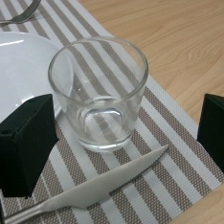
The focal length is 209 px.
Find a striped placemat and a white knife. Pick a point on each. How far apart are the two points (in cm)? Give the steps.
Striped placemat: at (180, 144), depth ≈ 21.1 cm
White knife: at (104, 184), depth ≈ 18.4 cm
Offset across the image ≈ 8.2 cm
Depth offset = 21.1 - 18.4 = 2.7 cm
Straight-line distance = √(offset across the image² + depth offset²) = √(8.2² + 2.7²) = 8.6 cm
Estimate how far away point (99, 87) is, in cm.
20.6
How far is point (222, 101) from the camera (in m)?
0.10
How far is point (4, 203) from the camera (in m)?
0.18
